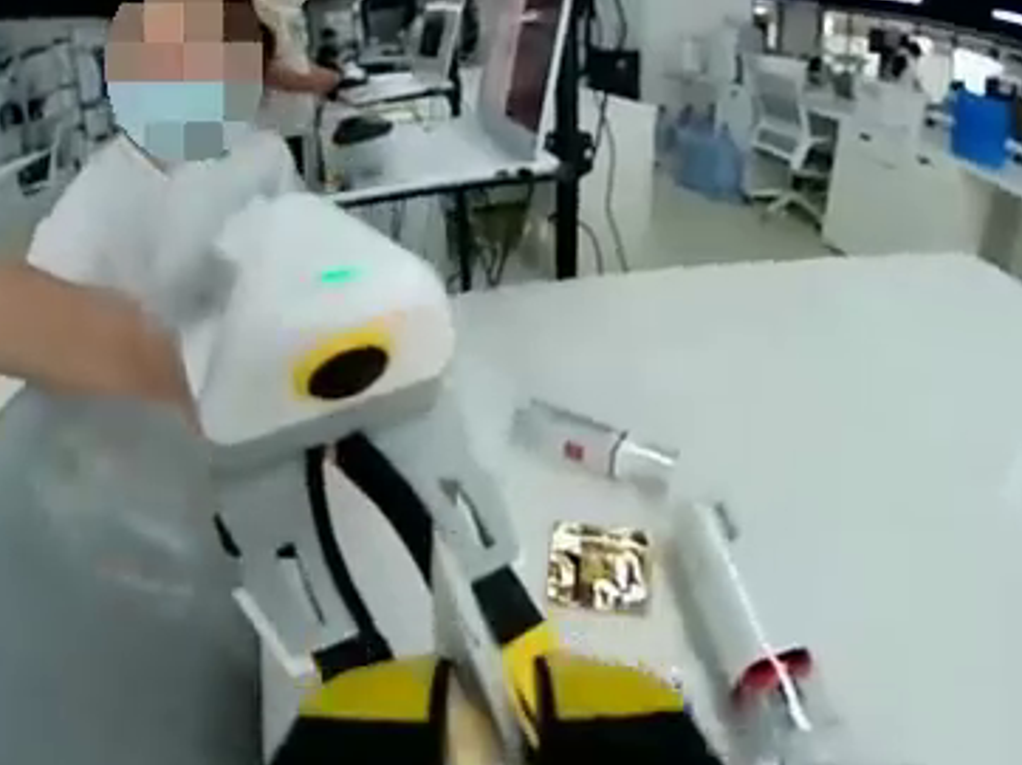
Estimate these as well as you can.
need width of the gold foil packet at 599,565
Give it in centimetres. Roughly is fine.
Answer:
6 centimetres
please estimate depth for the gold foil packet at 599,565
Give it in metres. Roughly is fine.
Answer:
0.34 metres
